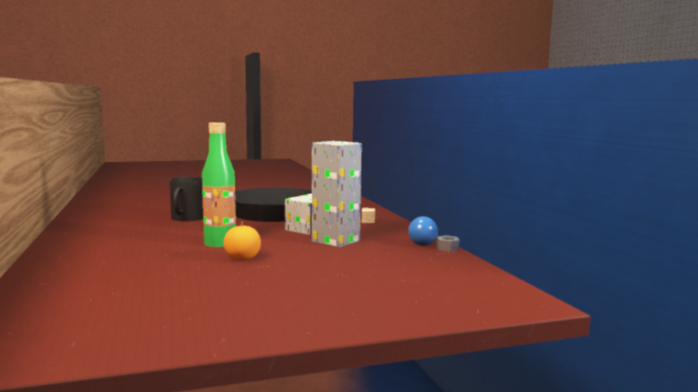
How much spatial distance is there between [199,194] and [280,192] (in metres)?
0.25

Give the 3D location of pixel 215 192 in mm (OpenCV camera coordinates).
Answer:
(-249, -6, 1062)

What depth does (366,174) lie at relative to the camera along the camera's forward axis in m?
2.54

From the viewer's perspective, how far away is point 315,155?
3.584 feet

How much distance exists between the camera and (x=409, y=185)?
6.841 ft

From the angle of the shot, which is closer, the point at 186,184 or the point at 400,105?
the point at 186,184

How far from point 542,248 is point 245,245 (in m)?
0.74

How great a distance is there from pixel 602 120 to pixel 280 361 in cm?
84.4

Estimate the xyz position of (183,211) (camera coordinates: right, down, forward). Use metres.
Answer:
(-0.374, 0.035, 1.285)

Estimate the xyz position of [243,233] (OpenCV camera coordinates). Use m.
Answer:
(-0.181, 0.063, 0.973)

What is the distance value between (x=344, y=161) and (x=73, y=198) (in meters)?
0.89

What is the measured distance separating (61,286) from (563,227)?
100.1cm

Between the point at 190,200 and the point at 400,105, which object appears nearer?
the point at 190,200

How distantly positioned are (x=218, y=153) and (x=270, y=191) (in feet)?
1.43

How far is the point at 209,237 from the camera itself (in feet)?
3.55

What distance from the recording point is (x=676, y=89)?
0.97 metres

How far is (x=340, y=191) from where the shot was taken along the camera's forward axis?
1.07m

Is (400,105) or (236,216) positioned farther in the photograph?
(400,105)

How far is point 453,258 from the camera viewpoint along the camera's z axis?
1.02 metres

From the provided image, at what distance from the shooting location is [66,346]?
2.124 feet

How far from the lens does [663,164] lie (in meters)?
1.00
